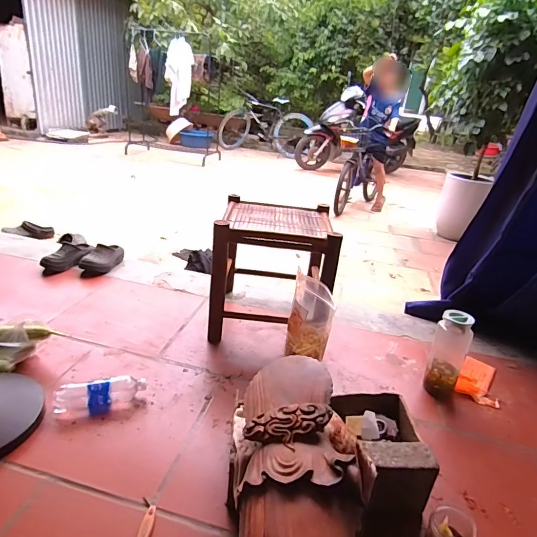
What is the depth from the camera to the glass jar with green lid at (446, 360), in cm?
104.9
